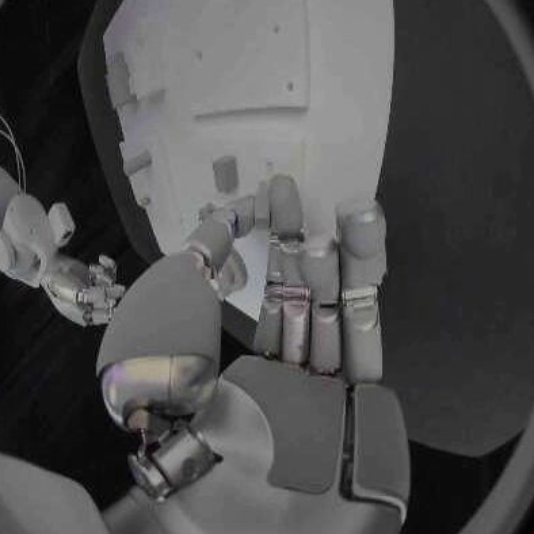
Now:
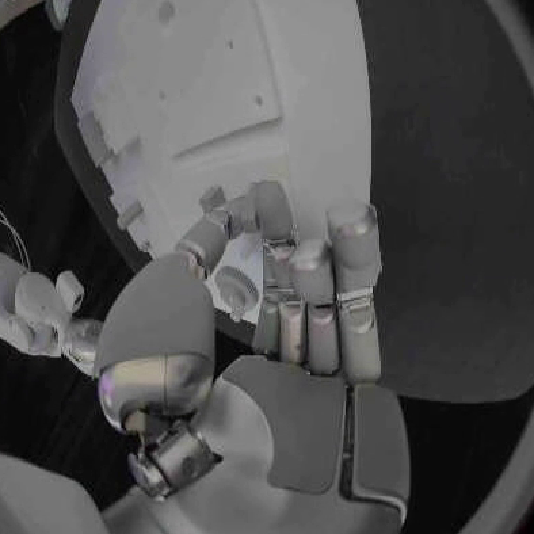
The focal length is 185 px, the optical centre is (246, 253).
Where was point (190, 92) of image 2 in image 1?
[227, 60]
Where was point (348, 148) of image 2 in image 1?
[363, 155]
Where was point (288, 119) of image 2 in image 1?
[312, 111]
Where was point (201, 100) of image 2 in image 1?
[236, 70]
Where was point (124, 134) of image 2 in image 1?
[150, 82]
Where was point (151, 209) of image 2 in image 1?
[159, 165]
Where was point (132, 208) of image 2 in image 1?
[140, 157]
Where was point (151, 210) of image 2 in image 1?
[159, 166]
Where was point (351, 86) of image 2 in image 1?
[376, 100]
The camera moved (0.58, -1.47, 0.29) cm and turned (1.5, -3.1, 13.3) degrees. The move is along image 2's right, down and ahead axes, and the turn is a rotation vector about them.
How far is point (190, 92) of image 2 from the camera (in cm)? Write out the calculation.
In image 1: (227, 60)
Lens distortion: too large to triangulate
Depth by eye ~ 11.0 cm
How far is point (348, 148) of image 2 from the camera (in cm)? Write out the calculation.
In image 1: (363, 155)
Lens distortion: too large to triangulate
Depth by eye ~ 9.5 cm
